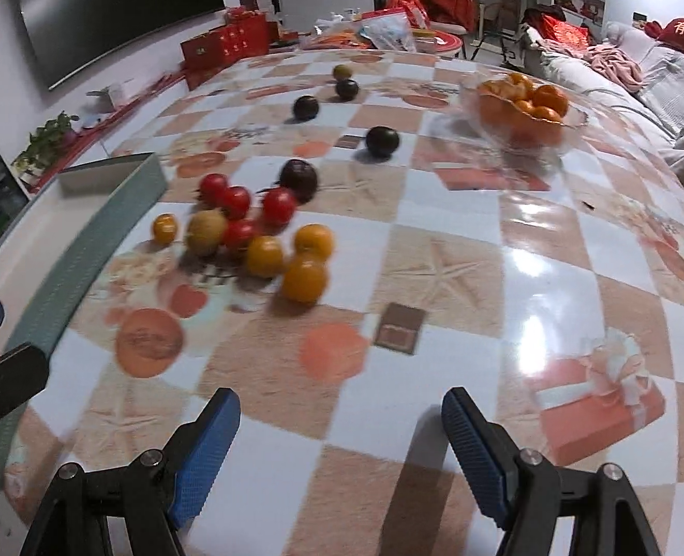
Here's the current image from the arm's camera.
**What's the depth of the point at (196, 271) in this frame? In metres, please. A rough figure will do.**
About 0.17m.

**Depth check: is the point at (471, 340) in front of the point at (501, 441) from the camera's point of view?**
No.

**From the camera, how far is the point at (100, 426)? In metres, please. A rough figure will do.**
About 0.11m.

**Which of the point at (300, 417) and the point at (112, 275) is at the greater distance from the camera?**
The point at (112, 275).

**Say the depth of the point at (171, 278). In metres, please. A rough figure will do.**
About 0.17m.

